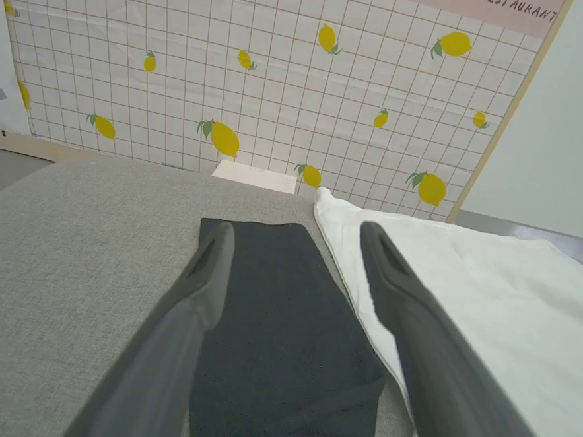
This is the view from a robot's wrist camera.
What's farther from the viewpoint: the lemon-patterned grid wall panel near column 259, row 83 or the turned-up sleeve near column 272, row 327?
It would be the lemon-patterned grid wall panel.

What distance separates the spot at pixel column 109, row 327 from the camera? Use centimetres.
Close to 20.6 centimetres.

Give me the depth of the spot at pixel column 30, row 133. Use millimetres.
Maybe 935 millimetres.

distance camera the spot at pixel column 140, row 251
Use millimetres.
Estimated at 269 millimetres.

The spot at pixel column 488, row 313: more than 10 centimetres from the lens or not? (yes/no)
yes

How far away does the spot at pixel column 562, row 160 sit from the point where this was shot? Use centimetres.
Estimated at 102.9 centimetres.

